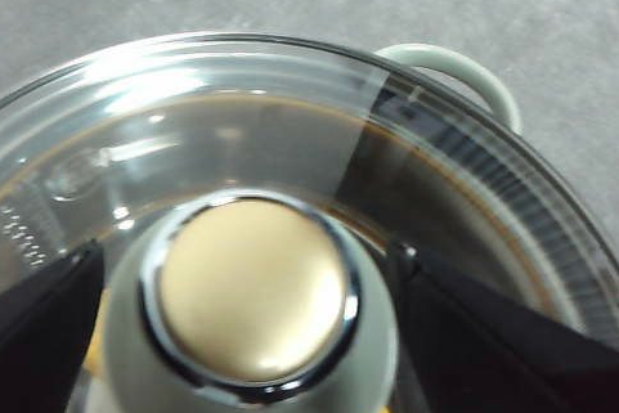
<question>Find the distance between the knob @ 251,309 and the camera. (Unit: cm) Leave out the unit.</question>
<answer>11.9</answer>
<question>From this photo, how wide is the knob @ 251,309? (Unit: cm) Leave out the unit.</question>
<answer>3.8</answer>
